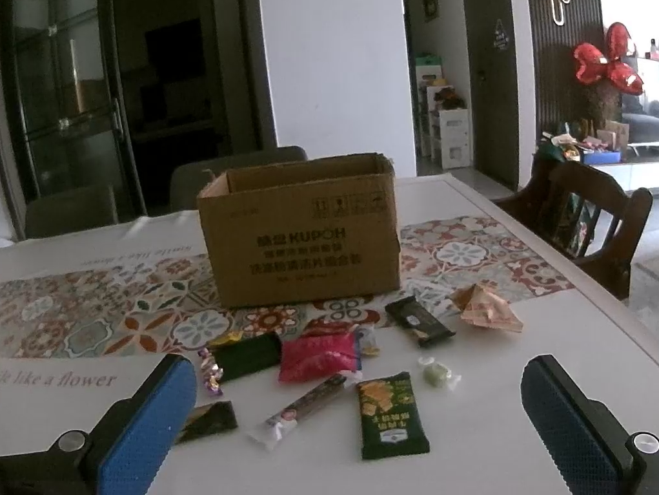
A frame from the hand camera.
If the red pouch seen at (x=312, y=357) and the orange wrapper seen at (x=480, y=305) swapped places, would the red pouch end up farther right in the picture? Yes.
Using screen coordinates where y increases downward, is the dy needed to move a cursor from the dark green packet seen at (x=390, y=424) to the orange wrapper positive or negative? Negative.
To make the centring error on the orange wrapper worse, should the camera be rotated right or left? Left.
Using top-left origin pixel coordinates, which of the orange wrapper or the dark green packet seen at (x=390, y=424) has the minimum vertical coordinate? The orange wrapper.
